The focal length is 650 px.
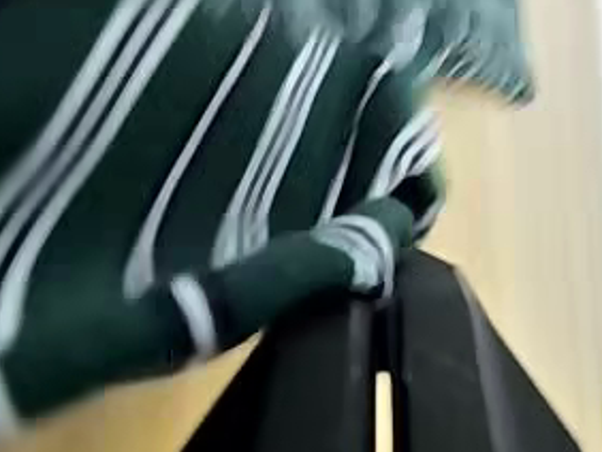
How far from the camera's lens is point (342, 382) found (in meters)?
0.067

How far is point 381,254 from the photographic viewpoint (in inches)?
3.28

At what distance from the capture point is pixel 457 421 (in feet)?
0.206

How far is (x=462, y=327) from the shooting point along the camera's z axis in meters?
0.073
